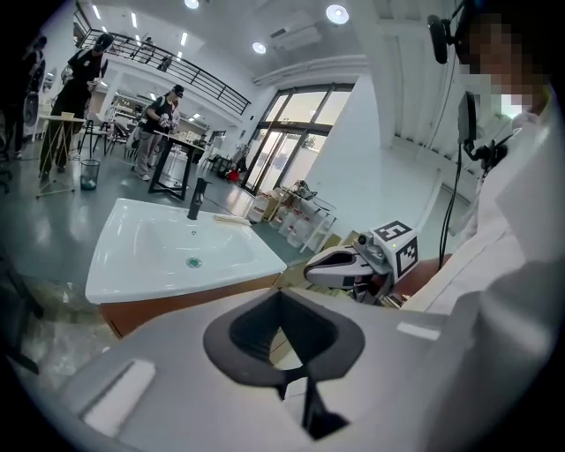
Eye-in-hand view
Operator: In this picture, how far from the camera is the spot at column 265, row 221? Roughly is fine.
Robot: The camera is 2.7 m from the spot at column 265, row 221.
Operator: What's the extra depth of the spot at column 221, row 161 beyond the spot at column 300, row 217? Roughly is fine.
Robot: The spot at column 221, row 161 is farther by 2.6 m.
Operator: quick q: the spot at column 314, row 201 under 1 m from the cam? Return a boolean.
Robot: false
Operator: What's the distance to the spot at column 392, row 154 from the camera position? Roughly is fine.
Robot: About 1.9 m from the camera.
Operator: Looking at this photo, what's the depth of the spot at column 309, row 196? Roughly is fine.
Robot: Looks like 2.2 m.
